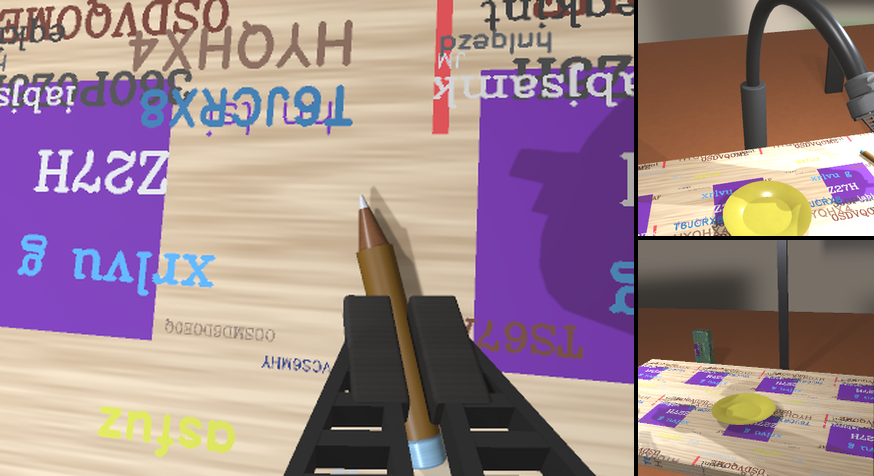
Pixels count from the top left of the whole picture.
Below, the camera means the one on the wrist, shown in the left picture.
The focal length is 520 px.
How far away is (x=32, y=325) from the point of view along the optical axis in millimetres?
214

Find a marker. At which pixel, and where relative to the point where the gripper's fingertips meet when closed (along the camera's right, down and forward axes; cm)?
(389,283), offset (0.7, 0.1, 6.3)

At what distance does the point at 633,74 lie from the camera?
18.4 centimetres

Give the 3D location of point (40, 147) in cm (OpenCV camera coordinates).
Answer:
(-12.2, -4.0, 22.3)

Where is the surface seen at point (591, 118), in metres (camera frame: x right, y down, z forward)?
(0.096, -0.042, 0.185)

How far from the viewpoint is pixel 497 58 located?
0.193 metres

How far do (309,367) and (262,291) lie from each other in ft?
0.110

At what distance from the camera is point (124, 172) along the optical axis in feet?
0.705

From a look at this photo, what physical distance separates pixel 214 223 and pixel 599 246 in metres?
0.140

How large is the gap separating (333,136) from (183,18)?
0.085m

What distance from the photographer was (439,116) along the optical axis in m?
0.195

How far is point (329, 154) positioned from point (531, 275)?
8.5cm

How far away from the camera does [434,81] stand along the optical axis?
19.6 cm

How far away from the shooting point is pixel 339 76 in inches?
7.99

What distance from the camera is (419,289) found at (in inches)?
7.43

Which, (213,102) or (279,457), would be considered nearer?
(279,457)
